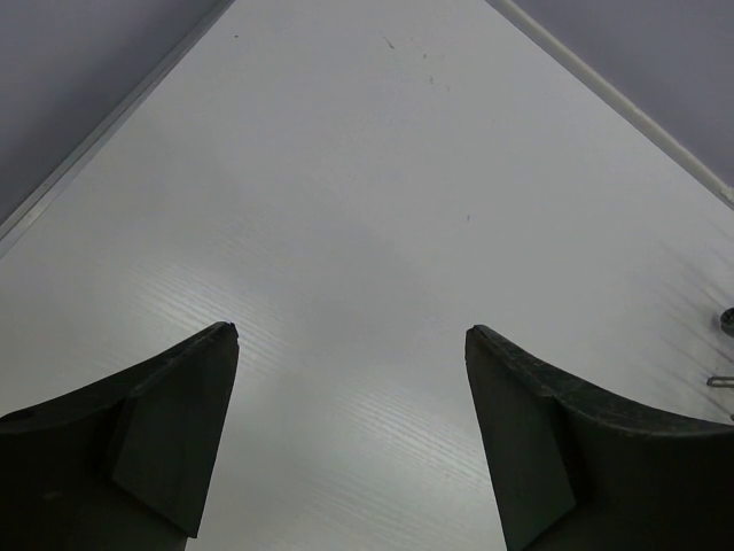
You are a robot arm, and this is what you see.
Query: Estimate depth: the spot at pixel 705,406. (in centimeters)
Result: 47.8 cm
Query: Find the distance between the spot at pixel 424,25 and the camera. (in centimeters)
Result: 45.4 cm
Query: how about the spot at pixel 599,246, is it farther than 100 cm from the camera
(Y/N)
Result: N
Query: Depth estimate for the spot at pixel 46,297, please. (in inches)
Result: 11.7 in
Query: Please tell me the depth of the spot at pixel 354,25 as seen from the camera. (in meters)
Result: 0.425 m
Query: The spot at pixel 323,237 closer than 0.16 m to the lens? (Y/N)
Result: N
